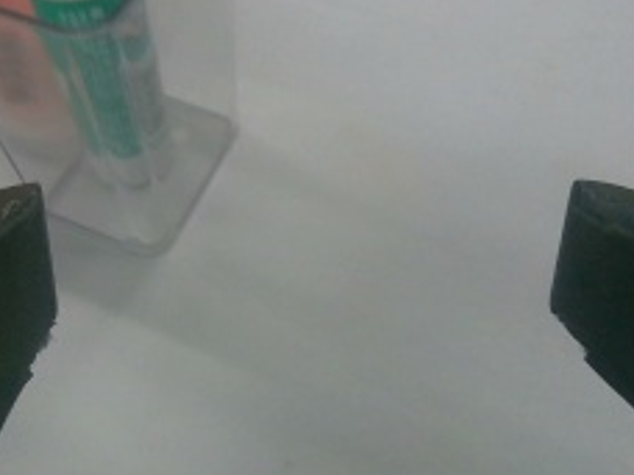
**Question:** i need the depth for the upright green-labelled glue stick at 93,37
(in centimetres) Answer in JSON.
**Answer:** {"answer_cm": 10.5}

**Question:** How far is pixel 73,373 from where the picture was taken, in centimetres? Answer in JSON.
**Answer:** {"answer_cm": 16.0}

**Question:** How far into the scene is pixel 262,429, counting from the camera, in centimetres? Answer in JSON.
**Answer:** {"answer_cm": 15.8}

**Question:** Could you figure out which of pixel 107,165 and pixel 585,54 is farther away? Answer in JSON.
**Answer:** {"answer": "pixel 585,54"}

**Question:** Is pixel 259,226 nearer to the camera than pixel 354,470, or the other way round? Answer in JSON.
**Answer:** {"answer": "pixel 354,470"}

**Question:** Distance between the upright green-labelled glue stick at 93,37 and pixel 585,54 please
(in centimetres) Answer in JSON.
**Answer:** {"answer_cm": 19.8}

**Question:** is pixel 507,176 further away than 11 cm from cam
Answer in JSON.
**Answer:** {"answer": true}

